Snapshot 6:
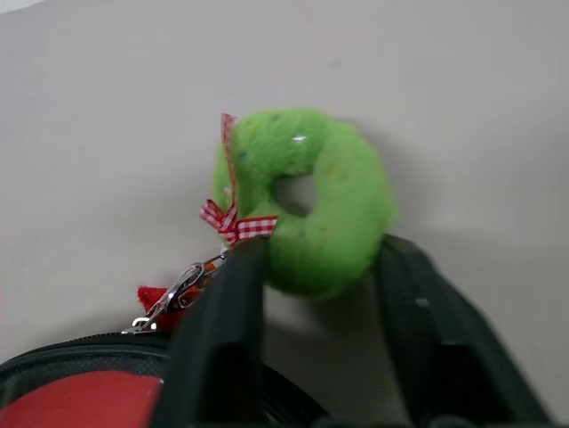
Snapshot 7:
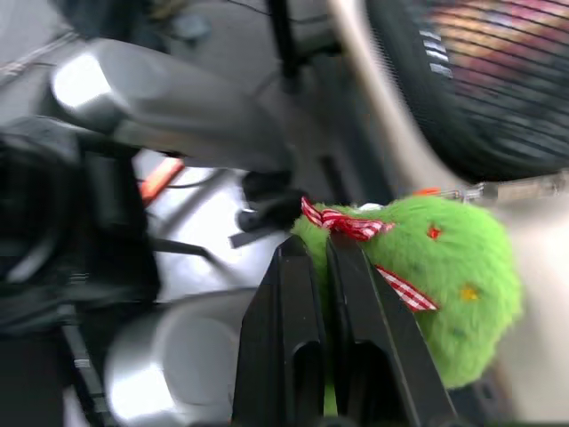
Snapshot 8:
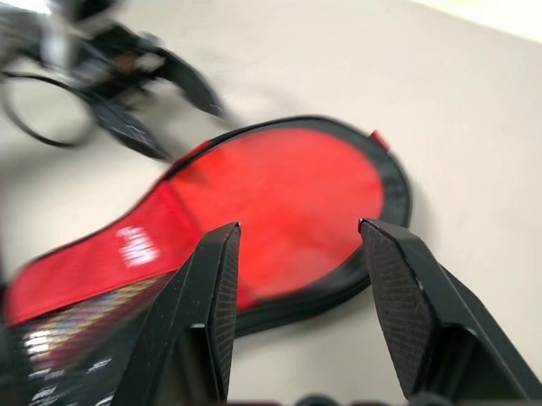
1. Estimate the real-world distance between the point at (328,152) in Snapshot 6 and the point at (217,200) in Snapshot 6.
37 mm.
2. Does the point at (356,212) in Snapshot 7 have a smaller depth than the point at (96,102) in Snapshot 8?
Yep.
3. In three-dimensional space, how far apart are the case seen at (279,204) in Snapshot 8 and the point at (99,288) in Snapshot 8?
133 mm.
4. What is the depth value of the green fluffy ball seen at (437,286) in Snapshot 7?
89 mm.
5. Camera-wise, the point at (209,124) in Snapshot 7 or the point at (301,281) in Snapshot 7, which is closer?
The point at (301,281) in Snapshot 7.
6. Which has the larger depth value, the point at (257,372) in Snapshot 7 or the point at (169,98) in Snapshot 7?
The point at (169,98) in Snapshot 7.
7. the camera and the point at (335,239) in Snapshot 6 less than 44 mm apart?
Nope.
